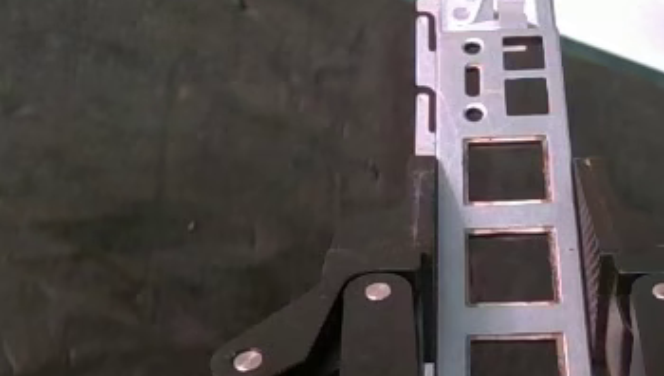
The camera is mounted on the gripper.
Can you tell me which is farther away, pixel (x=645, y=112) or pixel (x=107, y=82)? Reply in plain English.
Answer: I think pixel (x=645, y=112).
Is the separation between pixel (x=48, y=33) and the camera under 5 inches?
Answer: nope
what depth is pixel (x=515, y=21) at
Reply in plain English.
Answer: The camera is 6.9 inches from pixel (x=515, y=21).
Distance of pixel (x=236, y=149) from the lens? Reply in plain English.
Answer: About 7.7 inches from the camera.
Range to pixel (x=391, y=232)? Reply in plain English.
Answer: The depth is 5.5 inches.
